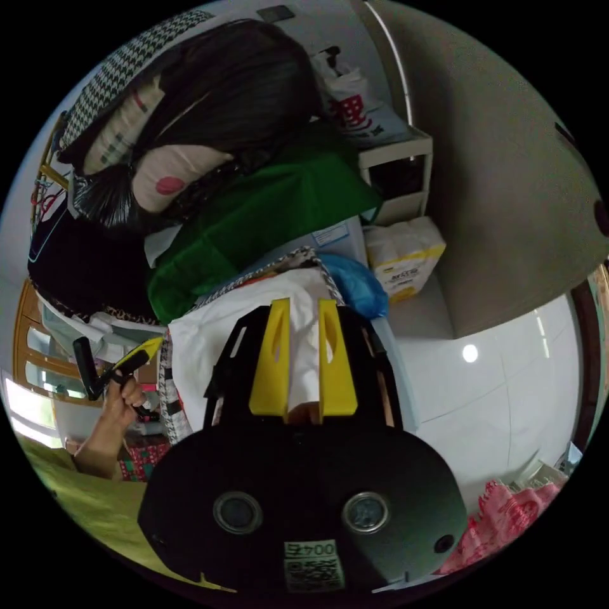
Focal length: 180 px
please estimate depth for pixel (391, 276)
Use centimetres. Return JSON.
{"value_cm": 94.6}

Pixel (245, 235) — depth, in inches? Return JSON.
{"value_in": 17.8}

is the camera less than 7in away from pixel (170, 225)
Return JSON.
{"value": false}

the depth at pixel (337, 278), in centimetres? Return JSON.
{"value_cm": 57.5}

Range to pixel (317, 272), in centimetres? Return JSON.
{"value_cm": 40.9}

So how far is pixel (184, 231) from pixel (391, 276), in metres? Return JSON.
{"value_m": 1.021}

